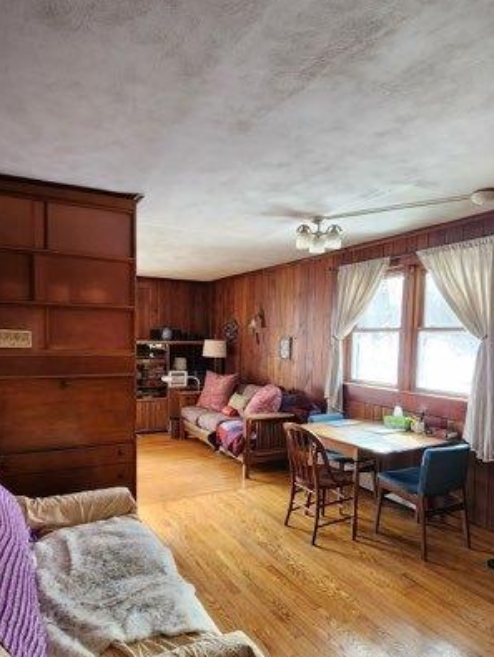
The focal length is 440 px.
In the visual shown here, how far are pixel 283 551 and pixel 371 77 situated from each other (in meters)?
2.79

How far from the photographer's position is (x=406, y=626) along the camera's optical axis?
2.23 metres

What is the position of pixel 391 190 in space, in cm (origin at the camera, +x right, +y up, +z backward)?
(92, 87, -293)

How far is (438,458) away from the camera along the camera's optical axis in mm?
2897

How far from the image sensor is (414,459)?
348 centimetres

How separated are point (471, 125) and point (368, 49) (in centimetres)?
80

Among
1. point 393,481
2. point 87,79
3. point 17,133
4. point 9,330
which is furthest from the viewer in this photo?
point 393,481

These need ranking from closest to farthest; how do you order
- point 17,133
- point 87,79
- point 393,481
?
point 87,79 → point 17,133 → point 393,481

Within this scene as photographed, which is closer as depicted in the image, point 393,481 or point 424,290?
point 393,481

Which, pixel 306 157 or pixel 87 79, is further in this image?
pixel 306 157

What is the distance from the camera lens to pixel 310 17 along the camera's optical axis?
4.45ft

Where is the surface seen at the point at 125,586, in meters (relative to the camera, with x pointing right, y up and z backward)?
(-0.50, -1.06, -1.71)

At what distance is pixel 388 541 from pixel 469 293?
6.34ft

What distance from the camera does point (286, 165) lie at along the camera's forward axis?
2.53m

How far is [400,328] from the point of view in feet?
13.5

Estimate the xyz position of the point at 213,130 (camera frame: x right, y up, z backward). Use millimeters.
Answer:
(-157, 896, -2095)

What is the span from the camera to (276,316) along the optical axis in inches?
228

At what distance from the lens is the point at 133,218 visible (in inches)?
121

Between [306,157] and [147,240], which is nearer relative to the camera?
[306,157]

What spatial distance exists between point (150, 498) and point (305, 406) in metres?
2.00

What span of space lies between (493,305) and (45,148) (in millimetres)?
3025

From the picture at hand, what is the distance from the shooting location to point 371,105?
1.87m

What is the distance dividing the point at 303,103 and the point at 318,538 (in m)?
2.82
